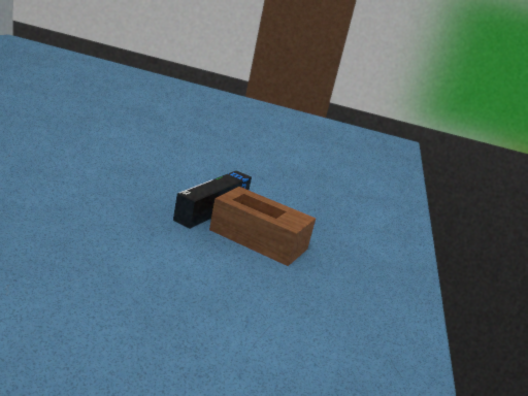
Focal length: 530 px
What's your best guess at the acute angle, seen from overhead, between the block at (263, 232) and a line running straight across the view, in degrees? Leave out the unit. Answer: 29
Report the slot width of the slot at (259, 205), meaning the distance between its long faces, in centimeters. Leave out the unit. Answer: 1.9
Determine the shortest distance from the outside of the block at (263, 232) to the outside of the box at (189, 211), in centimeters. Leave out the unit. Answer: 0.9
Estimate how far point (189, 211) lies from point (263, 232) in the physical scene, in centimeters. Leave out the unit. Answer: 6.4
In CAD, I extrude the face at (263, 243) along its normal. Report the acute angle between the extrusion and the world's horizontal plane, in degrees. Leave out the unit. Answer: 0
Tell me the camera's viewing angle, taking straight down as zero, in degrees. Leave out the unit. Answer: 67
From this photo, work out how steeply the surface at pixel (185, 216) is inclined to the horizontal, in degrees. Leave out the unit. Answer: 90
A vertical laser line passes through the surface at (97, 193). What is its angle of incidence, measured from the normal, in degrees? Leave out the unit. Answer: 0
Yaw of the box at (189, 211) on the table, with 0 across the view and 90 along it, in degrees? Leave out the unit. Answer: 59
